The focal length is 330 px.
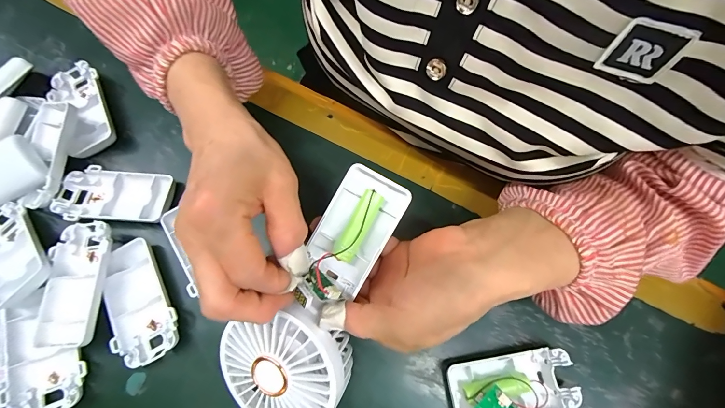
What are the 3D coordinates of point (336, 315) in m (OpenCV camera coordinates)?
(-0.015, 0.064, 0.190)

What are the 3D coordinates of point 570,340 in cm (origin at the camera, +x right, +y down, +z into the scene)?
(16.9, 11.0, 27.0)

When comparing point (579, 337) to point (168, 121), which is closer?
point (579, 337)

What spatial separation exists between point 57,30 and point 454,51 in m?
0.424

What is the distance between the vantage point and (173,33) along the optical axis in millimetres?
202

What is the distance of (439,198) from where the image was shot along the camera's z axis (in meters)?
0.303

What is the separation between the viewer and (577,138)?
18.6cm

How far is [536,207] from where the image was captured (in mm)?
215

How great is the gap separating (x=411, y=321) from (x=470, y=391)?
0.119 meters

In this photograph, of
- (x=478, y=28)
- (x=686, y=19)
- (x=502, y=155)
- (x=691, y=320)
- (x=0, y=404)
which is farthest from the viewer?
(x=691, y=320)

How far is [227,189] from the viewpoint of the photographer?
16.3 cm

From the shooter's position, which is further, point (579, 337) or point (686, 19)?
point (579, 337)

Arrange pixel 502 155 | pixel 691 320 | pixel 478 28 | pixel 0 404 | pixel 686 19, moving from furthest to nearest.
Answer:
pixel 691 320 → pixel 0 404 → pixel 502 155 → pixel 478 28 → pixel 686 19

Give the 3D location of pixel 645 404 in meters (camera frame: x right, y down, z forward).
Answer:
(0.219, 0.155, 0.257)

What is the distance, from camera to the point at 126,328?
0.260m

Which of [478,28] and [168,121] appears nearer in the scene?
[478,28]

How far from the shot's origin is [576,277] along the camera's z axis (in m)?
0.201

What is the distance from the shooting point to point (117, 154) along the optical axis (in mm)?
314

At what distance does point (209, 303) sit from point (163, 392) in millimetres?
155

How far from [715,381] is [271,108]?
17.58 inches

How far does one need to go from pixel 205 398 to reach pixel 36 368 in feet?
0.414

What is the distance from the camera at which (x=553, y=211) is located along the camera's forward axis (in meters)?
0.210

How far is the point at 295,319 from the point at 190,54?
17.4 cm
